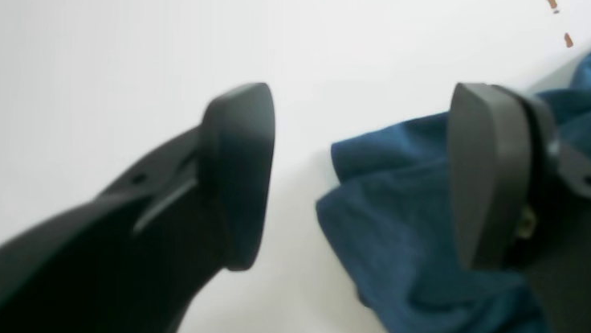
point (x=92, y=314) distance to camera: 7 centimetres
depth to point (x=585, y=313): 7 centimetres
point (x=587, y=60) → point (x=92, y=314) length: 15 centimetres
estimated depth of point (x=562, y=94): 13 centimetres
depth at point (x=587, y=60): 13 centimetres
